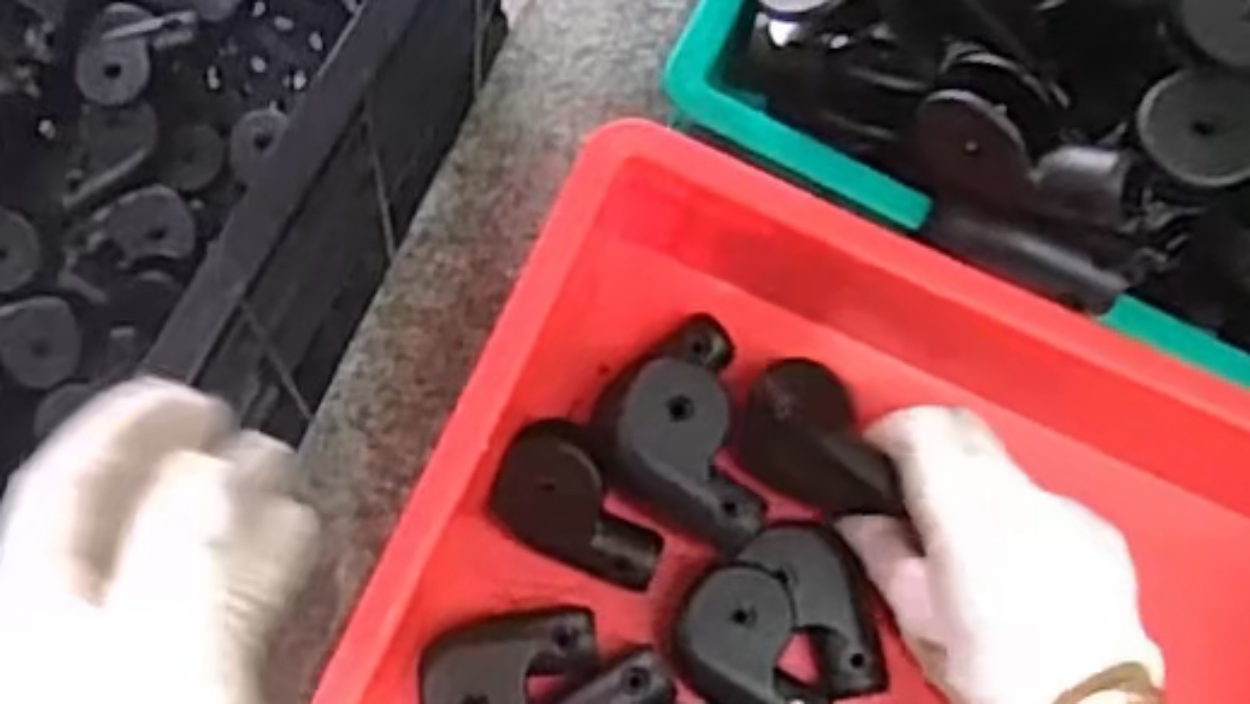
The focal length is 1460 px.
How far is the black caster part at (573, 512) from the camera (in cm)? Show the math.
Edge pixels: (519, 432), (642, 591)
Physical span ≈ 7.6 cm
Span in pixels = √((642 − 519)² + (591 − 432)²) = 201 px
Depth = focal length × physical span / span in pixels = 1460 × 7.6 / 201 = 55.2 cm
